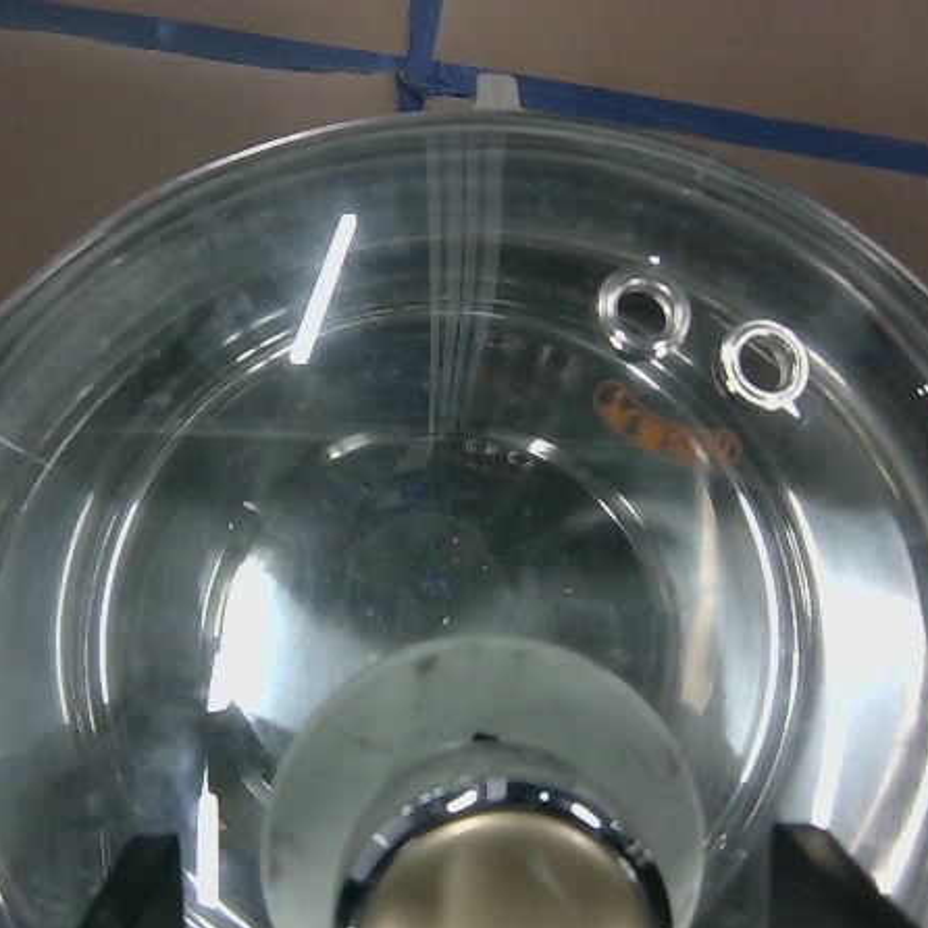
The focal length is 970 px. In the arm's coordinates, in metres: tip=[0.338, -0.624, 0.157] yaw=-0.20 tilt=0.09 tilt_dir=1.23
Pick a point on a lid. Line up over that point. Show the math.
Lid: at (385, 385)
Going straight down, the gripper lands at: (468, 847)
Offset right in the image: about -0.012 m
Offset up in the image: about 0.085 m
Image right, in the arm's axes = (cos(yaw), sin(yaw)) = (cos(-0.20), sin(-0.20)) = (0.980, -0.199)
Image up, in the arm's axes = (-sin(yaw), cos(yaw)) = (0.199, 0.980)
Move = offset right * image right + offset up * image up = -0.012 * (0.980, -0.199) + 0.085 * (0.199, 0.980) = (0.005, 0.086) m
New position = tip + move = (0.338, -0.624) + (0.005, 0.086) = (0.343, -0.538) m
Length of the move = sqrt(0.005^2 + 0.086^2) = 0.086 m
Already lined up (within 0.02 m)? 0.086 >= 0.02, so no
